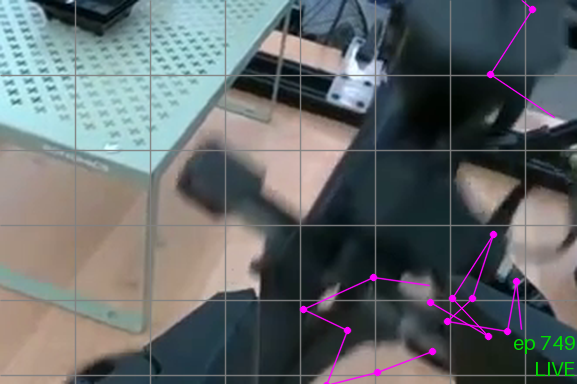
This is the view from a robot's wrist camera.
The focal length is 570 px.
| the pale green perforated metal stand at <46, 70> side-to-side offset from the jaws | left by 171mm |
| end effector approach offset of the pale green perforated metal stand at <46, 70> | 273mm |
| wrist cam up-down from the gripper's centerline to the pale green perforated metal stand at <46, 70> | up by 8mm |
